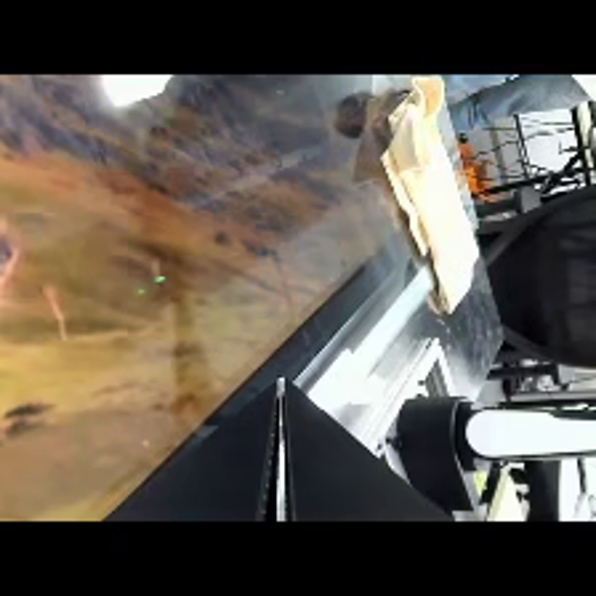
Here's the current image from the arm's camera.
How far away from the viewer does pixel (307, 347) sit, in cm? Close to 71 centimeters.
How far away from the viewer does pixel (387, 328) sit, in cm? Close to 85 centimeters.
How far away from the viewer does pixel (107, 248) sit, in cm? Close to 49 centimeters.
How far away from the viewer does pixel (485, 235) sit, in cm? Close to 179 centimeters.
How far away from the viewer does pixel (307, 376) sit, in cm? Close to 70 centimeters.
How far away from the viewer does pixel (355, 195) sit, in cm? Close to 83 centimeters.
